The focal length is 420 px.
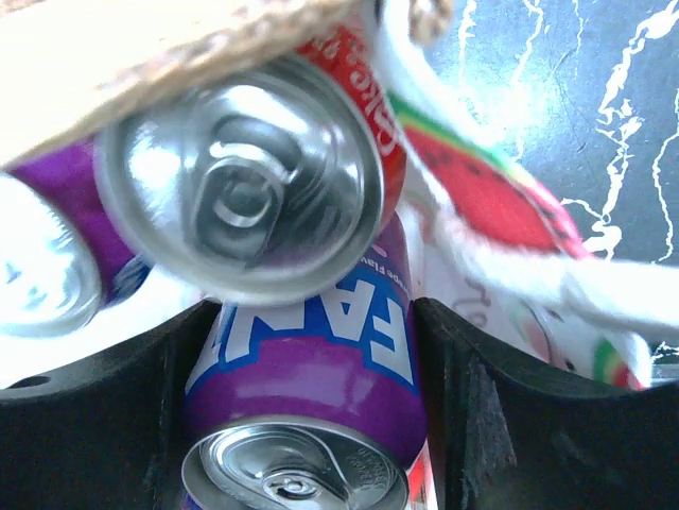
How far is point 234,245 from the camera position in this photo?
0.087 metres

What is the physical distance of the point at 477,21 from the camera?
16.2 centimetres

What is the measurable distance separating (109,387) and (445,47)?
0.166 m

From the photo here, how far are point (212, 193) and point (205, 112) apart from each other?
0.015m

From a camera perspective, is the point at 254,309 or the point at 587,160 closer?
the point at 254,309

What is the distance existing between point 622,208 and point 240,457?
210 mm

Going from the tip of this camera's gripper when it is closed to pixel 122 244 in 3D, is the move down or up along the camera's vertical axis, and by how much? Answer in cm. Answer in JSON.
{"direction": "up", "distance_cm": 2.0}

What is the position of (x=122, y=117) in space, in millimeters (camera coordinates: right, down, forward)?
(-37, -24, 70)

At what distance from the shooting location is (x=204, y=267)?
9.0 cm

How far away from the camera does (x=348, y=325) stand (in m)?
0.091

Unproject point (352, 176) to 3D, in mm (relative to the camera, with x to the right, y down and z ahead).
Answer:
(2, -15, 77)

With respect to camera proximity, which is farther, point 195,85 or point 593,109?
point 593,109

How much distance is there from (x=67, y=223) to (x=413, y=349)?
8.0 centimetres

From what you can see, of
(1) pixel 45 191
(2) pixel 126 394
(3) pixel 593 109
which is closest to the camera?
(2) pixel 126 394

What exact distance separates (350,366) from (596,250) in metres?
0.190

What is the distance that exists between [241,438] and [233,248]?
37 millimetres

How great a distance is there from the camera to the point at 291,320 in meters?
0.091

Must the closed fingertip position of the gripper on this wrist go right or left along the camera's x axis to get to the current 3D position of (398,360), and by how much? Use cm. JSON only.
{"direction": "right", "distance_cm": 2.1}

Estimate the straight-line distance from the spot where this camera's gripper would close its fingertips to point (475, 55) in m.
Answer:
0.119

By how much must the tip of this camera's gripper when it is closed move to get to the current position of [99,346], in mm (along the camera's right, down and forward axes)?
(-98, 22, 33)

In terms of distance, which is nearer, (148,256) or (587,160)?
(148,256)

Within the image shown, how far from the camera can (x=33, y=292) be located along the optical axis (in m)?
0.098

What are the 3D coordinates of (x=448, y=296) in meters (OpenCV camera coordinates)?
(0.043, 0.015, 0.165)

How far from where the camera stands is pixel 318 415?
0.077 meters

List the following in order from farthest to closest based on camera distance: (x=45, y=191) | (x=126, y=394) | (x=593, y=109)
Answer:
(x=593, y=109), (x=45, y=191), (x=126, y=394)

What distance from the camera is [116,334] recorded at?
0.191 m

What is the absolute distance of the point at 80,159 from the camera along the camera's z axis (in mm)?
88
